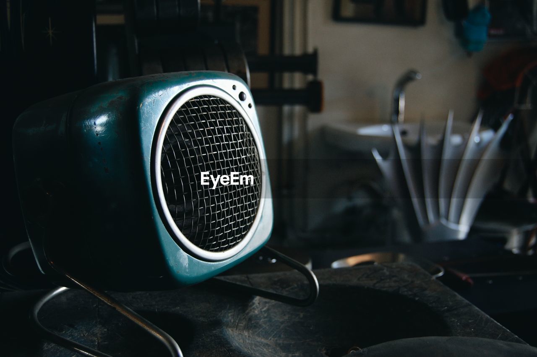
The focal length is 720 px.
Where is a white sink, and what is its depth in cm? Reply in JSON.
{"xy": [385, 134], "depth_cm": 205.0}
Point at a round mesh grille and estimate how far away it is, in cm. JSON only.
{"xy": [215, 155], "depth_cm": 80.8}
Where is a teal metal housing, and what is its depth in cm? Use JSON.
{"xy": [114, 183], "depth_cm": 77.4}
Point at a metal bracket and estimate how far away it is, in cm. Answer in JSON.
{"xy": [155, 328], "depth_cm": 79.4}
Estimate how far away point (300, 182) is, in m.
2.329
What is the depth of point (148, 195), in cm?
77.1
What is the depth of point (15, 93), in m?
0.941
